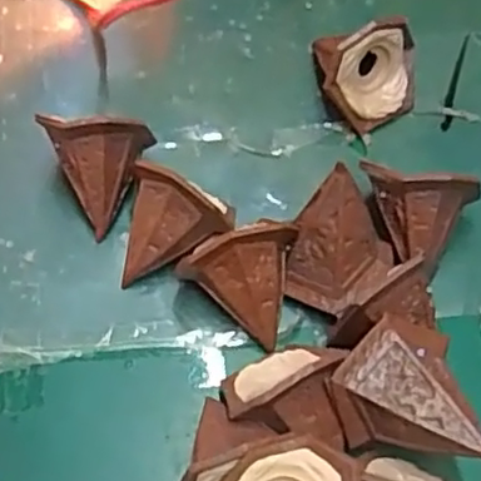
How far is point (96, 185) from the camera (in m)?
0.41
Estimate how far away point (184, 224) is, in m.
0.41
